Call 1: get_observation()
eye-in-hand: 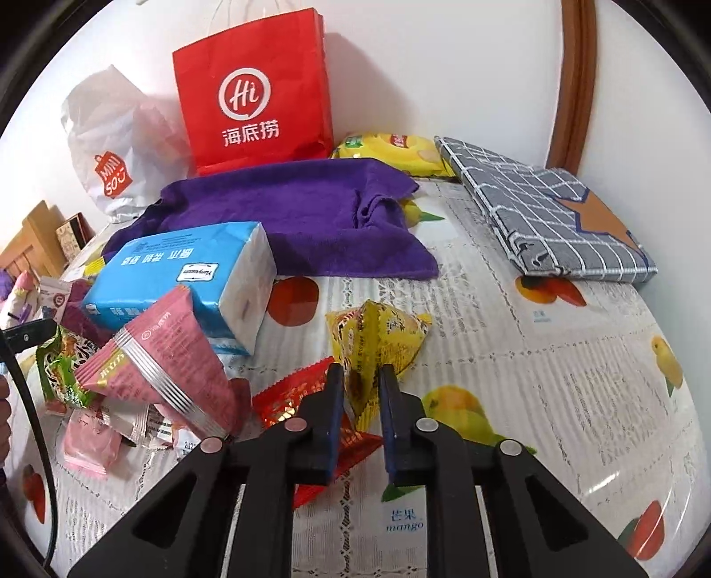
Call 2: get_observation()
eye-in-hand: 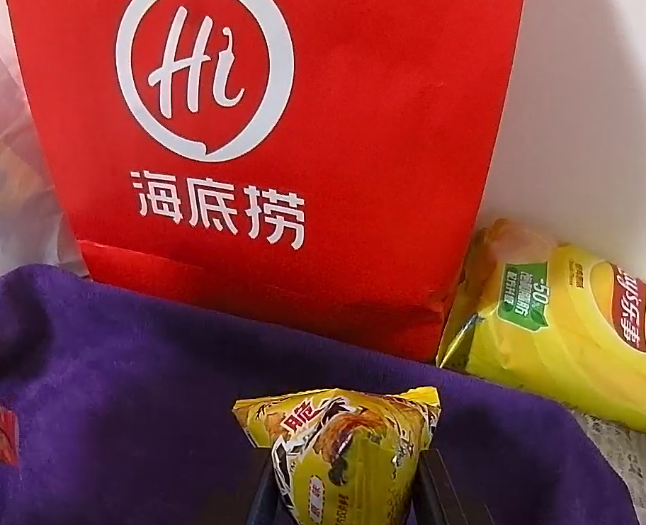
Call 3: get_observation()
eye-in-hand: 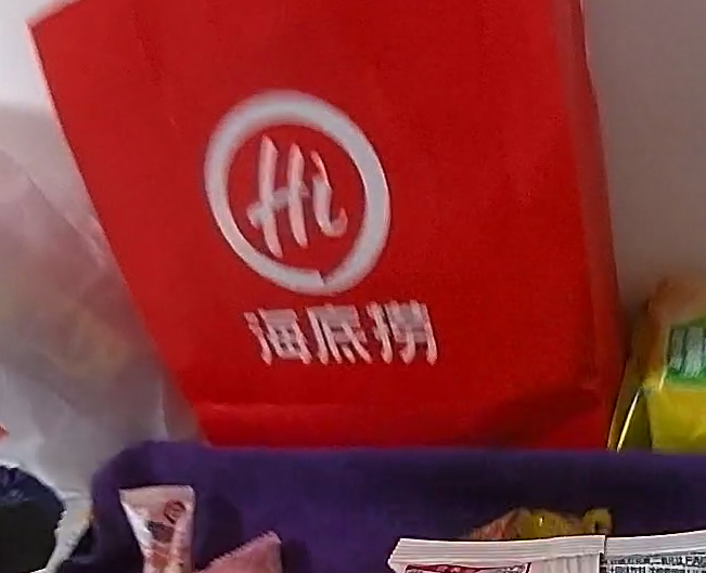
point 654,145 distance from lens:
12.0 in
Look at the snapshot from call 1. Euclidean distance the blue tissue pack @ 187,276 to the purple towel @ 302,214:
7.0 in
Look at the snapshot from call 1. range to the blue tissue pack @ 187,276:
5.5 in
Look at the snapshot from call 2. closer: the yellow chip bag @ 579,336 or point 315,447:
point 315,447
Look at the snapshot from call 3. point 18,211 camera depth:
13.9 in
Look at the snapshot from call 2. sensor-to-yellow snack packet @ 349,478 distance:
3.1 in
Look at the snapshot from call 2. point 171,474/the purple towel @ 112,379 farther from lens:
the purple towel @ 112,379
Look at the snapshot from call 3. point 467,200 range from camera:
9.2 in
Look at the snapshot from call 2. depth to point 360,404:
3.8 in
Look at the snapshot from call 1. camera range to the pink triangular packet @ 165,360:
3.8 in
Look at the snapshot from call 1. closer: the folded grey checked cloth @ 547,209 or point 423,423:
point 423,423
